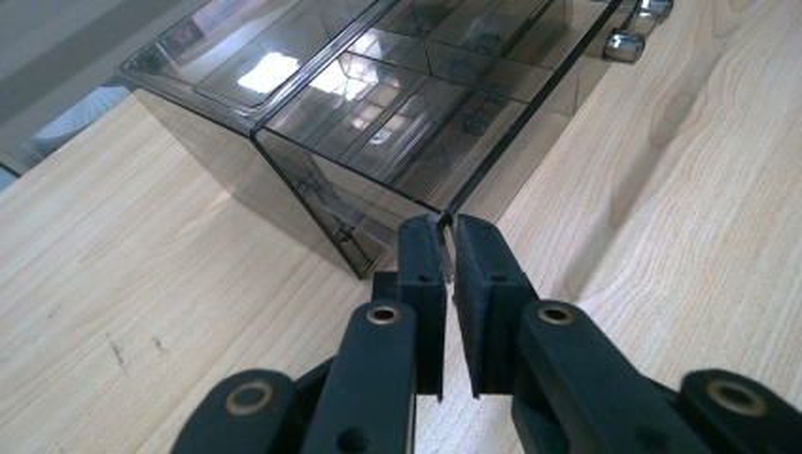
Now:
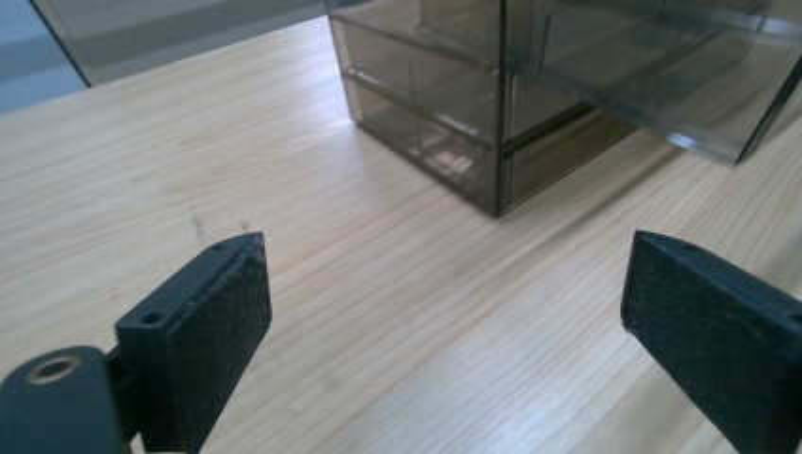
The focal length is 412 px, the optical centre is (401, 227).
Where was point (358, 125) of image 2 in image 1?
[236, 199]
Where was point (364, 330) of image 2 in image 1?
hidden
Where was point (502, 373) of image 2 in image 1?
hidden
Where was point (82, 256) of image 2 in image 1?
[21, 415]
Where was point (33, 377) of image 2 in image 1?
on the gripper
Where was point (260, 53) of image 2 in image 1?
[133, 122]
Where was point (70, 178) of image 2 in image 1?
out of view
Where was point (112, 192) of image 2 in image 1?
[31, 335]
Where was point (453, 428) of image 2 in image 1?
out of view
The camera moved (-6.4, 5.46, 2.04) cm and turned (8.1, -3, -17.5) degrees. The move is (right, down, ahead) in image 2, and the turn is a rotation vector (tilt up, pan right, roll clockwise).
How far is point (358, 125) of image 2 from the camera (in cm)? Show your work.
Match in image 1: (236, 199)
Lens distortion: small
With the camera's turn undone = (236, 199) rotated by (-8.1, 3, 17.5) degrees = (268, 213)
Disparity in x = 268 - 358 = -90 px
Pixels from centre = 268 - 401 = -133 px
Depth = (focal length · move right - pixels from centre · move ahead) / disparity = (412 · (-6.4) - (-133) · 2.04) / (-90) = (-2636.8 - (-271.32)) / (-90) = -2365.48 / (-90) = 26.3 cm
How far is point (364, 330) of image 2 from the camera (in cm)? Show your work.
Match in image 1: hidden, so can't triangulate
Depth ≈ 15.5 cm
